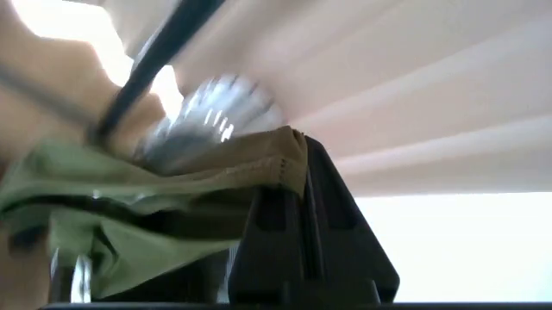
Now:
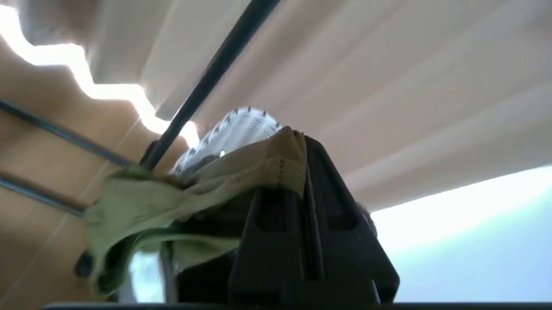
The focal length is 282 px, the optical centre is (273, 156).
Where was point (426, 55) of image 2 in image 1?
[468, 48]
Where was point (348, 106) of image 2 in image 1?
[356, 90]
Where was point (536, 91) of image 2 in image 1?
out of view
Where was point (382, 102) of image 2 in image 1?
[397, 93]
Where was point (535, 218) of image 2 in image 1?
[533, 246]
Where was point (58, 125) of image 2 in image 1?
out of view
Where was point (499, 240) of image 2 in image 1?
[488, 260]
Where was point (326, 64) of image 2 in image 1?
[341, 37]
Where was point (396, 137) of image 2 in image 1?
[402, 131]
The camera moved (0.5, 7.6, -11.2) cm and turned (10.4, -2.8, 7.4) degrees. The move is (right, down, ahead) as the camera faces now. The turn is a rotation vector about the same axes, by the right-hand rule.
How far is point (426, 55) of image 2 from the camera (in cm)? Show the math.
Same point in image 1: (468, 48)
Lens distortion: small
Corrected for the turn = (468, 48) rotated by (-10.4, 2.8, -7.4) degrees = (465, 77)
Disparity in x = 465 − 426 = 39 px
Pixels from centre = 465 − 273 = 192 px
Depth = (focal length × move right − pixels from centre × move ahead) ÷ disparity = (282 × 0.5 − 192 × (-11.2)) ÷ 39 = (141 − (-2150.4)) ÷ 39 = 2291.4 ÷ 39 = 58.8 cm
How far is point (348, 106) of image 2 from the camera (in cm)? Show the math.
Same point in image 1: (356, 90)
Lens distortion: small
Corrected for the turn = (356, 90) rotated by (-10.4, 2.8, -7.4) degrees = (363, 131)
Disparity in y = 131 − 106 = 25 px
Pixels from centre = 131 − 156 = -25 px
Depth = (focal length × move down − pixels from centre × move ahead) ÷ disparity = (282 × 7.6 − (-25) × (-11.2)) ÷ 25 = (2143.2 − 280) ÷ 25 = 1863.2 ÷ 25 = 74.5 cm
